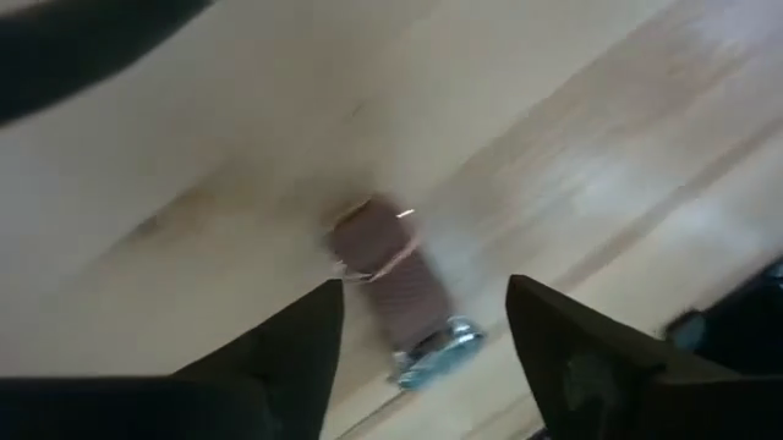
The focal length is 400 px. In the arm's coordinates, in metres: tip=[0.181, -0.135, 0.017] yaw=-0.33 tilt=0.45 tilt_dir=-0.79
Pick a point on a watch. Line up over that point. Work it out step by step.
Watch: at (394, 291)
Spot straight below the gripper: (410, 265)
Gap right in the image ≈ -0.006 m
Gap up in the image ≈ -0.008 m
Image right, in the arm's axes = (cos(yaw), sin(yaw)) = (cos(-0.33), sin(-0.33)) = (0.946, -0.324)
Image up, in the arm's axes = (-sin(yaw), cos(yaw)) = (0.324, 0.946)
Move = gap right × image right + gap up × image up = -0.006 × (0.946, -0.324) + (-0.008) × (0.324, 0.946) = (-0.008, -0.006) m
Target = tip + move = (0.181, -0.135) + (-0.008, -0.006) = (0.173, -0.141) m
Length of the move = √((-0.008)² + (-0.006)²) = 0.010 m
Lined up already (within 0.02 m)? 0.010 < 0.02, so yes
